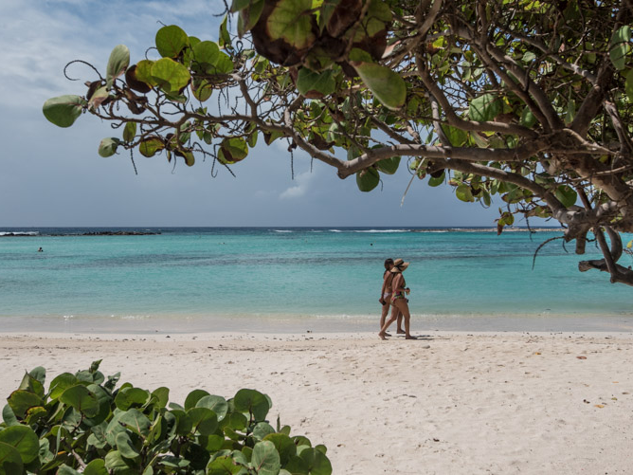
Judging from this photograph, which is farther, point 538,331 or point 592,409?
point 538,331

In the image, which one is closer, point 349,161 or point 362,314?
point 349,161

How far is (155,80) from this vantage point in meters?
0.90

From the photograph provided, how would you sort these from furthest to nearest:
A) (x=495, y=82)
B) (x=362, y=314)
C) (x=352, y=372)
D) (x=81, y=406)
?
(x=362, y=314) > (x=352, y=372) > (x=495, y=82) > (x=81, y=406)

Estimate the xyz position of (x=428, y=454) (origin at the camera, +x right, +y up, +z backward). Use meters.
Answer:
(0.82, -1.59, -3.46)

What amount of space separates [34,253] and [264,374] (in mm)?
34791

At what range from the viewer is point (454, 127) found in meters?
1.47

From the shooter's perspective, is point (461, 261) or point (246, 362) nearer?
point (246, 362)

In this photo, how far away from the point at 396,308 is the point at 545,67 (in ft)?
21.9

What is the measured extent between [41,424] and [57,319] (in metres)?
12.4

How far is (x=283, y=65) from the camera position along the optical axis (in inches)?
25.7

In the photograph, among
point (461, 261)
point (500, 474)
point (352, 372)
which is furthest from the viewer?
point (461, 261)

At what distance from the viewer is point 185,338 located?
9.30 meters

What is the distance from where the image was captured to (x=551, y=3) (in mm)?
1521

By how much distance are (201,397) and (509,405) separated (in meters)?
4.16

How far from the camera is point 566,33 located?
189cm

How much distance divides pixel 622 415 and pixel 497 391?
107cm

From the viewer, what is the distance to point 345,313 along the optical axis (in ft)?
41.7

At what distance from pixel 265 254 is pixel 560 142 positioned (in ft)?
109

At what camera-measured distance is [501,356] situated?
649cm

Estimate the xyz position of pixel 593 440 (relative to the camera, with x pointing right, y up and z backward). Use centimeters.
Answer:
(215, -157, -369)

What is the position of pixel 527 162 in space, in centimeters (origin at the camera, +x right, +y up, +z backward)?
(89, 32, -200)

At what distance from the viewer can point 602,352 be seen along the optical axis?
6.99 m
